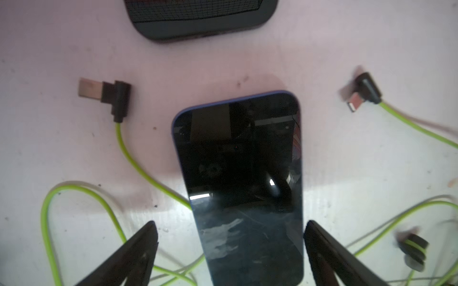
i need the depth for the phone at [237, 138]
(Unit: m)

0.094

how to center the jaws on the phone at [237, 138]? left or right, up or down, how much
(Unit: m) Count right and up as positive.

(+0.005, +0.047)

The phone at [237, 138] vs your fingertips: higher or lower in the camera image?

higher

